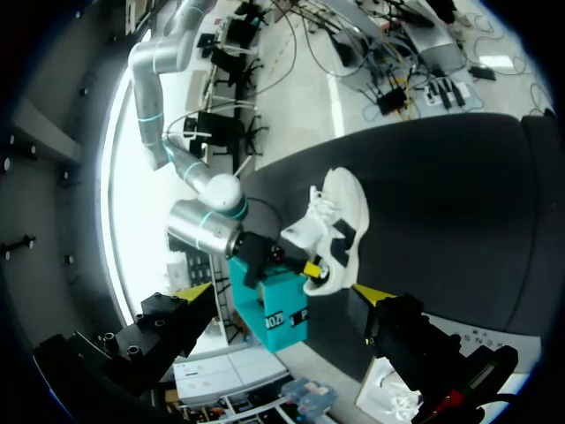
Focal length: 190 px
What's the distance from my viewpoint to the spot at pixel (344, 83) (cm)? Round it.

About 87 cm.

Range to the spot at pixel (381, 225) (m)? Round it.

Depth: 0.35 m.

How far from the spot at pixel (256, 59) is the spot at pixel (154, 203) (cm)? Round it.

315 cm

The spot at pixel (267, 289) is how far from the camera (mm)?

The spot at pixel (267, 289) sits about 499 mm away.

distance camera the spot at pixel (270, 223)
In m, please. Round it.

I'd say 0.77 m.

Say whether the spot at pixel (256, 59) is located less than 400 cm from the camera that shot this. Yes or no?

yes

